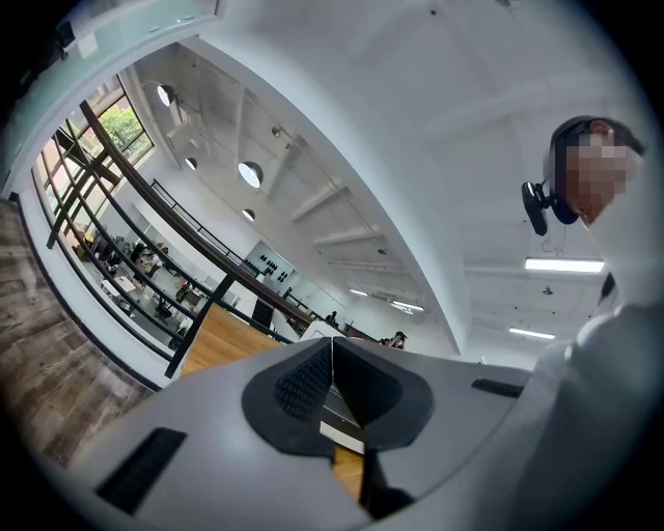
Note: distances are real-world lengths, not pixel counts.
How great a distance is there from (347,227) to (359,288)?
3.01 m

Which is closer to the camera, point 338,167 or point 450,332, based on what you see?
point 338,167

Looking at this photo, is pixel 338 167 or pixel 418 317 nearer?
pixel 338 167

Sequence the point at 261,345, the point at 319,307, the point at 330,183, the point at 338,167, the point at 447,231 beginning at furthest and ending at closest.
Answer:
the point at 319,307 > the point at 330,183 > the point at 447,231 > the point at 338,167 > the point at 261,345

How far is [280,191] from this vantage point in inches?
188.85

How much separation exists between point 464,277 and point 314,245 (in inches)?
200.92

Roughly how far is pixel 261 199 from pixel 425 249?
5852mm

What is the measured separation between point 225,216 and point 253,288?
587.8 cm

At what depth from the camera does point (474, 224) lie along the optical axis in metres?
2.16

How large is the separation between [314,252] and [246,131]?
16.354 ft

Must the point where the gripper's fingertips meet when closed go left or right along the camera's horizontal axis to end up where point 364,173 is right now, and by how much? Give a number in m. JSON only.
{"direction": "right", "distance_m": 0.285}

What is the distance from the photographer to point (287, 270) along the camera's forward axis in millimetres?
6500

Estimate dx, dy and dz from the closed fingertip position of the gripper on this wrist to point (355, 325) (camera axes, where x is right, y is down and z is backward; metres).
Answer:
(1.007, 2.551, -6.105)

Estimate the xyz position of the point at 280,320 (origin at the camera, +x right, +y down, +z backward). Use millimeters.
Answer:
(-1737, 2032, -5124)

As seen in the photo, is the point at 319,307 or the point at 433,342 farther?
the point at 319,307

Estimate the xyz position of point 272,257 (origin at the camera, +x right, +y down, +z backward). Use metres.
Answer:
(-2.384, -0.194, -6.186)

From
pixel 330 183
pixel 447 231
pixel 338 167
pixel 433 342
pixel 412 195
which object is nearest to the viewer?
pixel 338 167

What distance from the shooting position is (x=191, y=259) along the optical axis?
4556 millimetres

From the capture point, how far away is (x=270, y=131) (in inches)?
111.18

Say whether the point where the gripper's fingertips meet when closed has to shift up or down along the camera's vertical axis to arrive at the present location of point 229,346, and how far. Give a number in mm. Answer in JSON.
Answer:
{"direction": "down", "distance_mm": 236}

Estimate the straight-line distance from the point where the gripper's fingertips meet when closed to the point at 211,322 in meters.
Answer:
0.63

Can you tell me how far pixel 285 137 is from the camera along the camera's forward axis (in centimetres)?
256.8

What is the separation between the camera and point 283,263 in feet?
21.01

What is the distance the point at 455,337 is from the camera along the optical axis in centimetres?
282.0

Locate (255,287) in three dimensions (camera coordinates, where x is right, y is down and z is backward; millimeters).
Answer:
(-436, 148, -857)

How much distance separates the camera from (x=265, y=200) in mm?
5626

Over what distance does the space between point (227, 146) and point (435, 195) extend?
5764 millimetres
